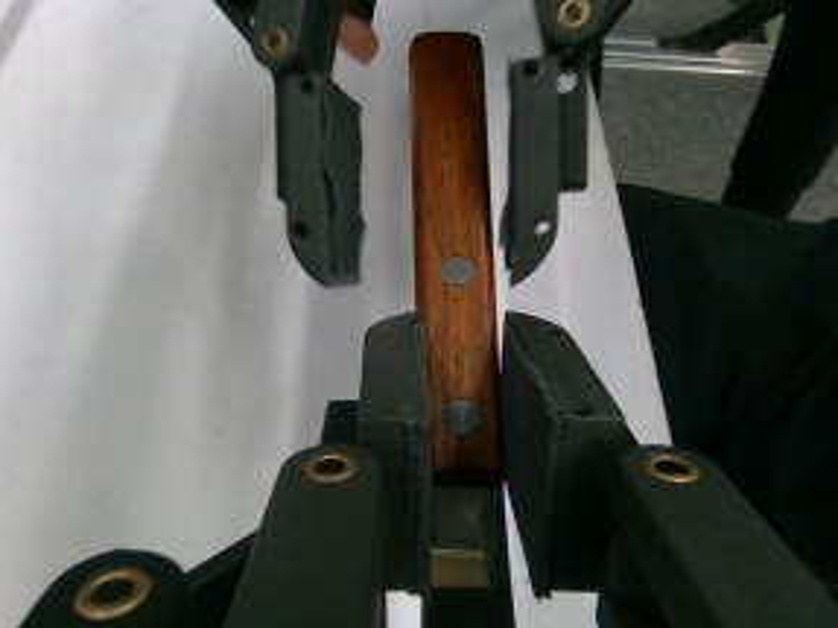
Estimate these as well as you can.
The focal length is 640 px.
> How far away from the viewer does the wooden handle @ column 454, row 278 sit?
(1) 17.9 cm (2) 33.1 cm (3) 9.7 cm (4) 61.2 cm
3
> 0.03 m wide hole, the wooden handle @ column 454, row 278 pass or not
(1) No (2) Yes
2
